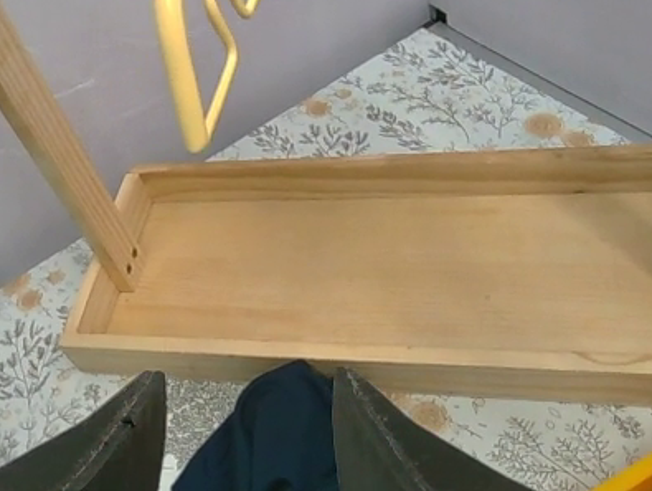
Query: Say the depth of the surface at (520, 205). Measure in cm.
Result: 66 centimeters.
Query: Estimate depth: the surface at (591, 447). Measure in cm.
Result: Depth: 50 centimeters.
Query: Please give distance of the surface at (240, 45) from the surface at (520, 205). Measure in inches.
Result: Best guess: 14 inches.
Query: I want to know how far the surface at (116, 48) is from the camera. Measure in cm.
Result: 68 centimeters or so.
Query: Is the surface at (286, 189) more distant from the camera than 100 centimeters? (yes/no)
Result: No
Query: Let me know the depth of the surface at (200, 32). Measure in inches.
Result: 29 inches.
